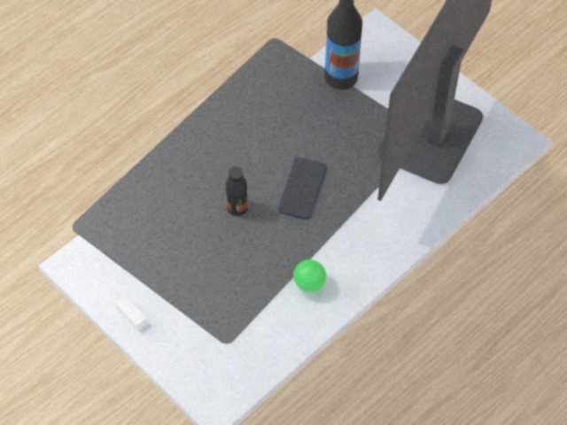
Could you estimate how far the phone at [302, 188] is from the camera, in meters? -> I'd say 2.82 m.
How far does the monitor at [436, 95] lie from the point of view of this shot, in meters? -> 2.74 m from the camera.
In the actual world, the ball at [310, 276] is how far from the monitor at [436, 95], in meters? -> Roughly 0.46 m in a straight line.
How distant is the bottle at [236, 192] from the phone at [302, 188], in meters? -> Estimated: 0.17 m.
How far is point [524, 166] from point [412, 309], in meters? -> Around 0.71 m.
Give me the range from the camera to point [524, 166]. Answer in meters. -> It's 2.87 m away.
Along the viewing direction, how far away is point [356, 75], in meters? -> Point [356, 75] sits about 2.96 m away.
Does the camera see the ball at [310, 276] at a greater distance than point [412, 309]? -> No
